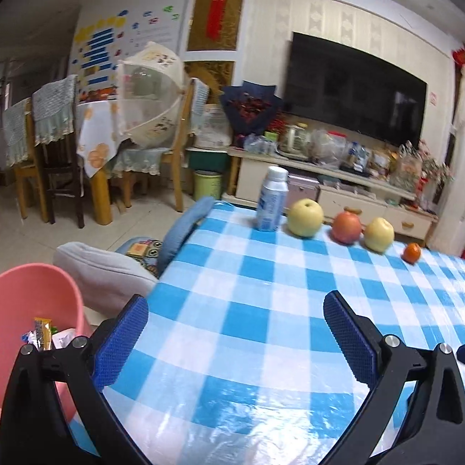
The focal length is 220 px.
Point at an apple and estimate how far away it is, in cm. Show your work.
Pixel: (305, 214)
Edges: (288, 212), (322, 223)
Size in the image = sqrt((322 - 288)**2 + (223 - 212)**2) = 36 px
Actual size ~ 7.7 cm
Distance = focal length * actual size / size in the image = 220 * 7.7 / 36 = 47.1 cm
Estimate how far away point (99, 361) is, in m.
0.057
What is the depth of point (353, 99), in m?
1.235
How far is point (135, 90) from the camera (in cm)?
118.9
